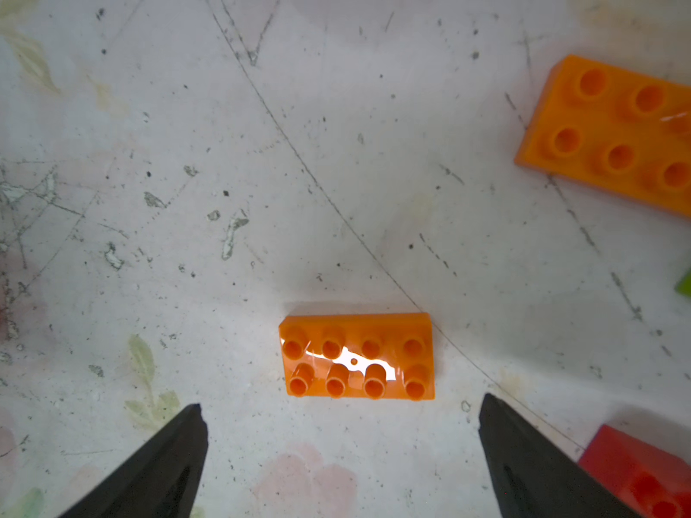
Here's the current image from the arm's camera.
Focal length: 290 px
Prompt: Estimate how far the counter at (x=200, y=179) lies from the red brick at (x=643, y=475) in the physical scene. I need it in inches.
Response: It comes to 7.8 inches.

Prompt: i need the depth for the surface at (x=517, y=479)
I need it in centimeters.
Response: I'd say 8.2 centimeters.

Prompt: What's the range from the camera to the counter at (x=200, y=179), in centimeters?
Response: That's 12.8 centimeters.

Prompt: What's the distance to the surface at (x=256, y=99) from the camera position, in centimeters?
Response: Depth: 11.7 centimeters.

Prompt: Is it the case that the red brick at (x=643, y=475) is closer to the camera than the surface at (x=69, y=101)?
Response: Yes

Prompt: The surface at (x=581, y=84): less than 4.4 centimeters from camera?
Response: No

